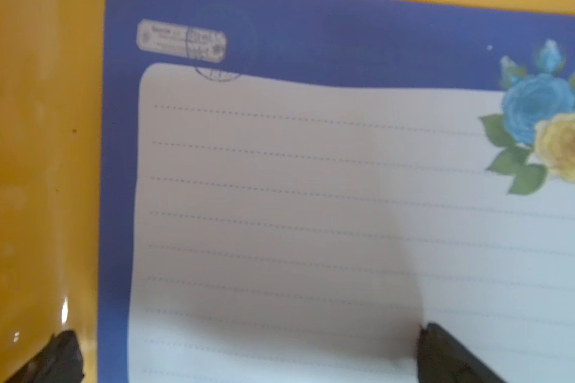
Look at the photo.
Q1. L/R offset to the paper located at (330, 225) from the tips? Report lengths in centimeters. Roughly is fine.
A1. 2 centimeters to the right

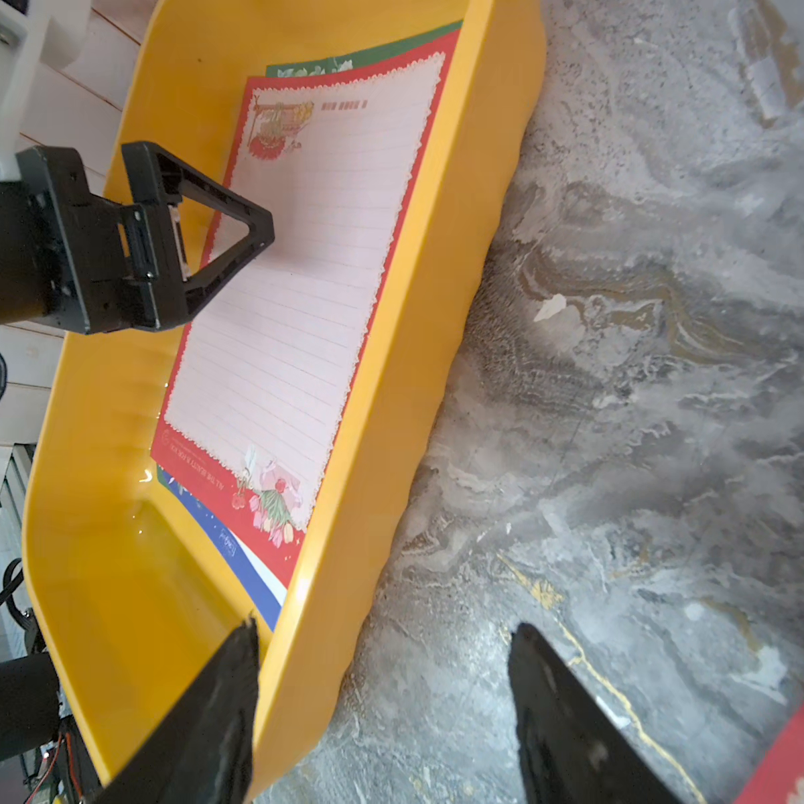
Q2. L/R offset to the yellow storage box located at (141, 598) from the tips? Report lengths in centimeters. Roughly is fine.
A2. 15 centimeters to the left

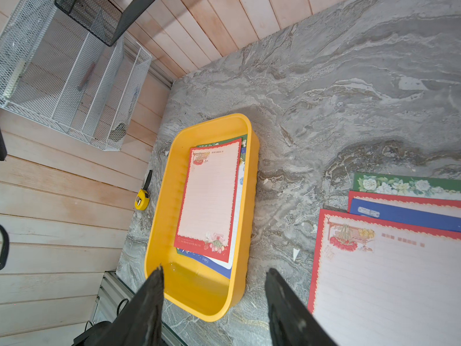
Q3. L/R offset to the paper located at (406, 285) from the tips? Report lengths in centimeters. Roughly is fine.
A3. 22 centimeters to the right

